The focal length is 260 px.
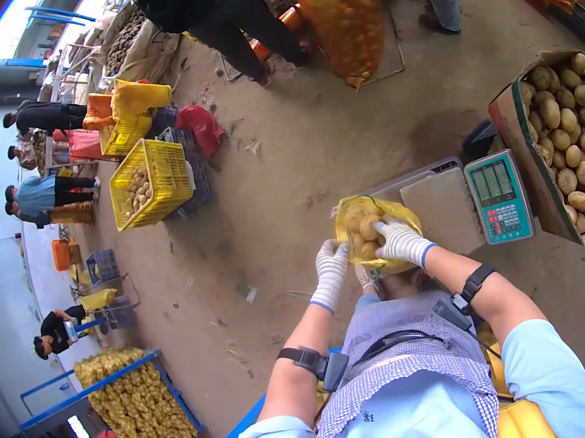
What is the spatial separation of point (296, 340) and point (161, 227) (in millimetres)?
1839

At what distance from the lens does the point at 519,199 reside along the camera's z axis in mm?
410

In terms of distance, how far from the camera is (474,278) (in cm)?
29.6

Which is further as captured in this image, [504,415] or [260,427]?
[260,427]

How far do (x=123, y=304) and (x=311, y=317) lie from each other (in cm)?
293.5

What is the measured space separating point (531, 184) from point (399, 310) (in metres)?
0.49

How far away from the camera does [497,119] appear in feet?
1.59

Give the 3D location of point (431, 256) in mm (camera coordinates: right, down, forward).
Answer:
(227, 62, 376)

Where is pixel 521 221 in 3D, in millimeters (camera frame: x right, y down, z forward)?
(518, -1, 414)

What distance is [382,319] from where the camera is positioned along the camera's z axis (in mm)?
599

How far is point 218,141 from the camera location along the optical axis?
151.7 centimetres

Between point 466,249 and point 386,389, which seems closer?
point 386,389

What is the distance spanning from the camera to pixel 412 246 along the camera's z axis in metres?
0.42

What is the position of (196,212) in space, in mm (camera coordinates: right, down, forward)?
(-630, -47, 1593)

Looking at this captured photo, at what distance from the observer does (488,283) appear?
28.1 centimetres

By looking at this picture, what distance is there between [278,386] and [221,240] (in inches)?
51.32

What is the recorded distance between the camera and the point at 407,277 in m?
1.08

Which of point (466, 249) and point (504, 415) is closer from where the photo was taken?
point (504, 415)

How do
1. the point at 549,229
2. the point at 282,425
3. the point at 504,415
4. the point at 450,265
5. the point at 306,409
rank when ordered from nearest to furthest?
1. the point at 504,415
2. the point at 282,425
3. the point at 306,409
4. the point at 450,265
5. the point at 549,229

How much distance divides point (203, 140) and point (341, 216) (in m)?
1.32

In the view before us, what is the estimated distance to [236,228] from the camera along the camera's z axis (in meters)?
1.49

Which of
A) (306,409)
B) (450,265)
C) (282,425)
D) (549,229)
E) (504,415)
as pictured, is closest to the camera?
(504,415)

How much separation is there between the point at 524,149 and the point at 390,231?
375 mm
